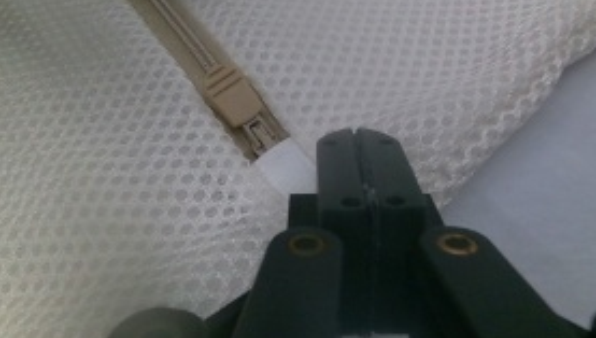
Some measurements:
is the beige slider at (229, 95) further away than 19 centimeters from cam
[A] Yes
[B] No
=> [B] No
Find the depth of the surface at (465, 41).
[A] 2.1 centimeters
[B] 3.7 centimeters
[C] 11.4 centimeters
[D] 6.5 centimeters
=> [C] 11.4 centimeters
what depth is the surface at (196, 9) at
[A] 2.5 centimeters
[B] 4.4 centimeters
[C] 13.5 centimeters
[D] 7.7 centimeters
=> [C] 13.5 centimeters
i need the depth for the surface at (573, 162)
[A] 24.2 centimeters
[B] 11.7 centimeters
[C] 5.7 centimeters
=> [B] 11.7 centimeters
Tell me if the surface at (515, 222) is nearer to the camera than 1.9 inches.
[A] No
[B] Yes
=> [A] No
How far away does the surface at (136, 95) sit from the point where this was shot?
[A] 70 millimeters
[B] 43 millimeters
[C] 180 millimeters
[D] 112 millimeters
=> [D] 112 millimeters
